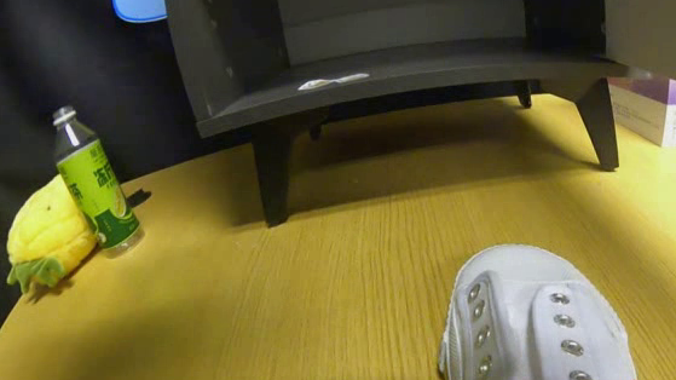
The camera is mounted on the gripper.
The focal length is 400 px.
Give me the depth of the wooden floor at 250,324. Answer: 9.6 inches
Depth order question: does point 467,27 come after point 317,317 going away from the camera? Yes or no? Answer: yes
Does point 258,375 lie farther from the camera than point 288,317? Yes or no? Answer: no
How far is the wooden floor at 250,324 to point 300,128? Answer: 7.4 inches
Looking at this photo, what's the depth of point 252,10? Answer: 15.6 inches
How much greater is the camera distance to point 300,162 than to point 300,128? Answer: 5.3 inches
